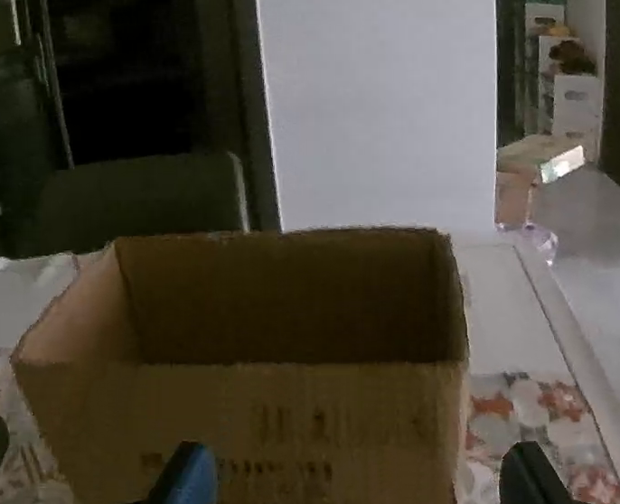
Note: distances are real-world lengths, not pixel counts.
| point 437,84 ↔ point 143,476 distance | 1276 millimeters |
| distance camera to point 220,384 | 236 millimeters |
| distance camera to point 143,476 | 278 millimeters |
